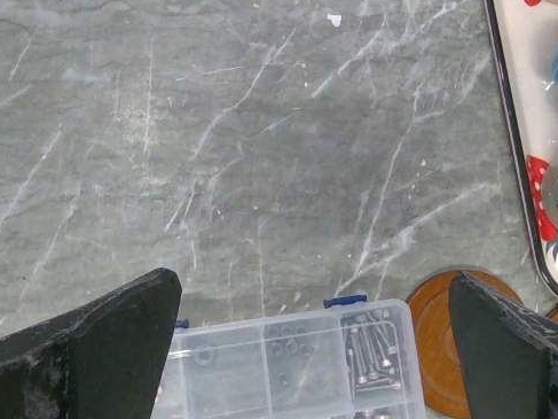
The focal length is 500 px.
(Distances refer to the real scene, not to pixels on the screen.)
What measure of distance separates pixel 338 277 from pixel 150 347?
250mm

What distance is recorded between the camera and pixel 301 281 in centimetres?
36.3

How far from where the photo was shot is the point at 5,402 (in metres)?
0.071

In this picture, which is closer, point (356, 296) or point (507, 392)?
point (507, 392)

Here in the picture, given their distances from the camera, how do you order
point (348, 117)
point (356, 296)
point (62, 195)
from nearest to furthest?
point (356, 296)
point (62, 195)
point (348, 117)

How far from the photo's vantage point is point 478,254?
376 millimetres

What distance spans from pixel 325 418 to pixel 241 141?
0.207 meters

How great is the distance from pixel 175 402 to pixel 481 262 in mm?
248

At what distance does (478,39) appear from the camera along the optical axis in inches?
15.98

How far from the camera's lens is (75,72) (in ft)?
1.236

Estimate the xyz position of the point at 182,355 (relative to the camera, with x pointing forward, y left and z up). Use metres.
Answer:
(0.344, 0.065, -0.100)

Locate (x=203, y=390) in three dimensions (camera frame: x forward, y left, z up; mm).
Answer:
(341, 51, -124)

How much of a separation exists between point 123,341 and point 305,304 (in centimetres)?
25.9

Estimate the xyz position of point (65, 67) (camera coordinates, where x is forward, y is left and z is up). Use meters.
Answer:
(0.377, 0.153, 0.103)

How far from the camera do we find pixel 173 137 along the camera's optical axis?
0.374 m

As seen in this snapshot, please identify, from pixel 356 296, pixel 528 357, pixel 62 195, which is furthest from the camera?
pixel 62 195

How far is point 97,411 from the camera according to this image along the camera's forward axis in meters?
0.099

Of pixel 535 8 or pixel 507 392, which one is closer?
pixel 507 392

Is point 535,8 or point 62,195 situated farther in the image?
point 535,8

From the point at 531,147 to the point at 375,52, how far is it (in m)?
0.151

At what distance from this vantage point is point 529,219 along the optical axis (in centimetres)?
37.6

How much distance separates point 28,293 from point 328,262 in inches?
8.14

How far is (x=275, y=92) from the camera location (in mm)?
385
